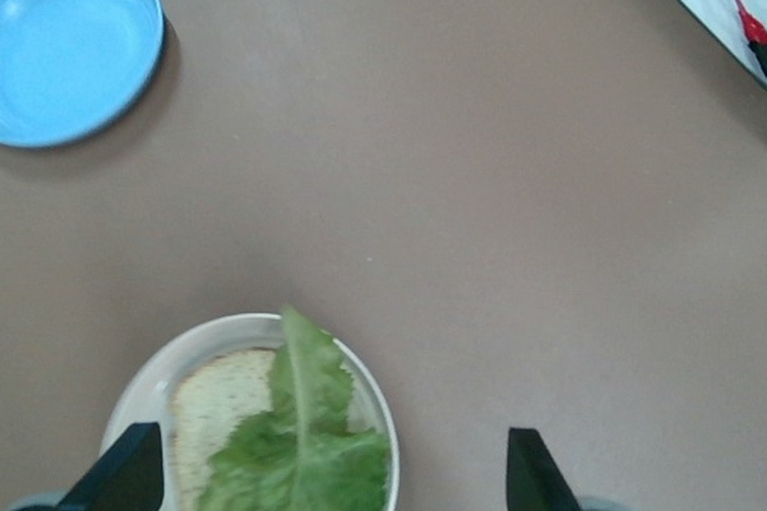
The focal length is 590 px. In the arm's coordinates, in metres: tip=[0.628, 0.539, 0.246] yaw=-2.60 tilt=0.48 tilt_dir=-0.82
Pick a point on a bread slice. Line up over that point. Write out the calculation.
Bread slice: at (225, 391)
Spot straight below the gripper: (398, 442)
Gap right in the picture ~ -0.122 m
Gap up in the picture ~ 0.036 m
Picture right, in the arm's axes = (cos(yaw), sin(yaw)) = (cos(-2.60), sin(-2.60)) = (-0.857, -0.516)
Picture up, in the arm's axes = (-sin(yaw), cos(yaw)) = (0.516, -0.857)
Move = gap right * picture right + gap up * picture up = -0.122 * (-0.857, -0.516) + 0.036 * (0.516, -0.857) = (0.123, 0.032) m
Goal = tip + move = (0.628, 0.539) + (0.123, 0.032) = (0.751, 0.571) m
Distance to move = sqrt(0.123**2 + 0.032**2) = 0.127 m
Lined up before moving (within 0.02 m)? 0.127 >= 0.02, so no
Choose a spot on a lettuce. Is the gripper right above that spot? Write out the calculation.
Lettuce: at (289, 507)
Spot straight below the gripper: (398, 442)
Gap right in the picture ~ -0.070 m
Gap up in the picture ~ -0.037 m
Picture right, in the arm's axes = (cos(yaw), sin(yaw)) = (cos(-2.60), sin(-2.60)) = (-0.857, -0.516)
Picture up, in the arm's axes = (-sin(yaw), cos(yaw)) = (0.516, -0.857)
Move = gap right * picture right + gap up * picture up = -0.070 * (-0.857, -0.516) + (-0.037) * (0.516, -0.857) = (0.041, 0.068) m
Goal = tip + move = (0.628, 0.539) + (0.041, 0.068) = (0.669, 0.607) m
Distance to move = sqrt(0.041**2 + 0.068**2) = 0.079 m
Lined up (within 0.02 m)? 0.079 >= 0.02, so no
